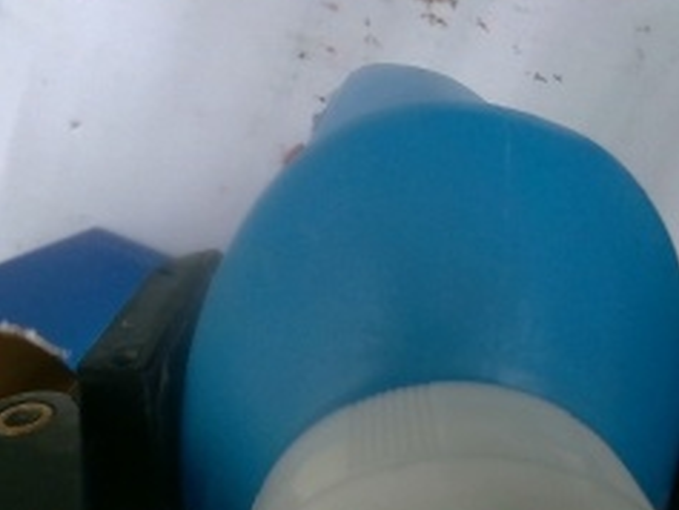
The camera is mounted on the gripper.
The camera's distance to the bottle seen at (436,328) comes out to 62 millimeters.
The 3D distance between pixel (90,159) and the bottle seen at (436,328) comes to 378 millimeters.
Along the camera's viewing axis, pixel (90,159) is 393 millimeters out.
Along the camera's viewing axis, pixel (213,216) is 395 millimeters out.
The distance separating pixel (663,118) and pixel (422,30) is roughly 147 millimeters.
